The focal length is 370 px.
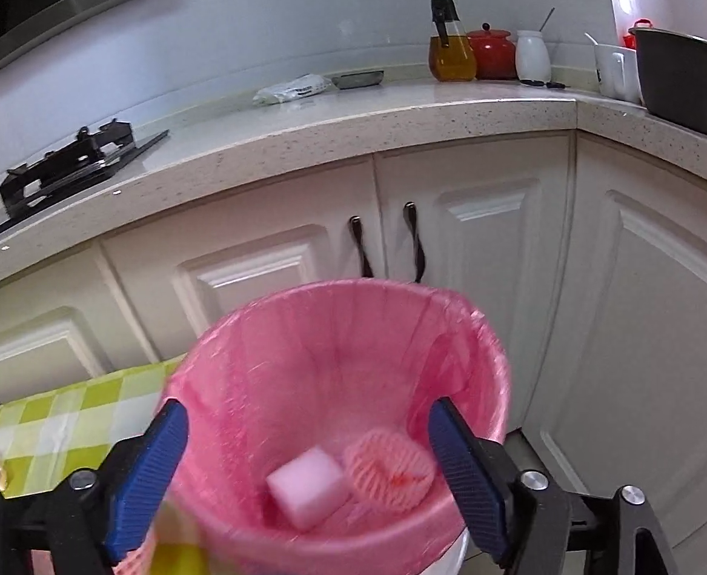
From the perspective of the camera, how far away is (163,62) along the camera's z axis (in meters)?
0.67

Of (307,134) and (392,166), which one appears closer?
(307,134)

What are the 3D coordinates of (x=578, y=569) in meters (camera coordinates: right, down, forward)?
(0.514, 0.582, 0.517)

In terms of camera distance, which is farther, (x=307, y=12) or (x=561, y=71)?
(x=307, y=12)

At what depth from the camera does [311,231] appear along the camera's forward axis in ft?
1.27

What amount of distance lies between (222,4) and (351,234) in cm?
70.6

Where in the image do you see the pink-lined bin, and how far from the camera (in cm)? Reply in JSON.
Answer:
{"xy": [463, 328], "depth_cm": 26.4}

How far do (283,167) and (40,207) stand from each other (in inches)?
11.37

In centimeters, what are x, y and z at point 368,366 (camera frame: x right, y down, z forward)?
(1.5, 7.9, 37.0)

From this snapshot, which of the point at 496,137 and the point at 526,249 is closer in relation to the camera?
the point at 496,137

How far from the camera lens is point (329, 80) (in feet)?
2.44

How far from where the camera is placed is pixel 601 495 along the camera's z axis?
1.605 feet

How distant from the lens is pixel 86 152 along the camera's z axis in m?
0.42

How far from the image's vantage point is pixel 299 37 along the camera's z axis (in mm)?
742

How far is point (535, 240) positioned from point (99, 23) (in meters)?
1.00

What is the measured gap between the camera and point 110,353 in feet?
1.24

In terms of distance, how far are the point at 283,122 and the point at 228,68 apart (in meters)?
0.55

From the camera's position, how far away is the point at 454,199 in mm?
421
